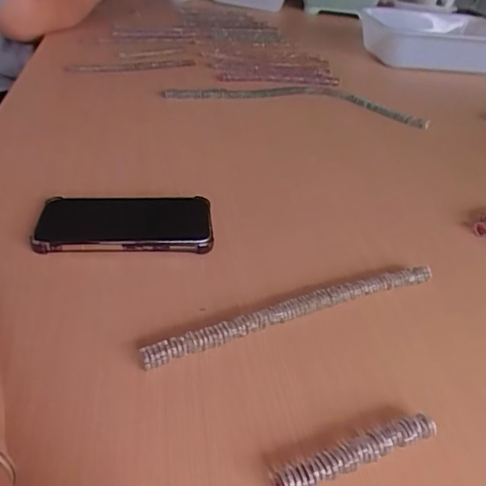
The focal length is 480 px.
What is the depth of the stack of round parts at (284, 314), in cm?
38.4
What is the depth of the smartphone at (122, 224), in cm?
45.5
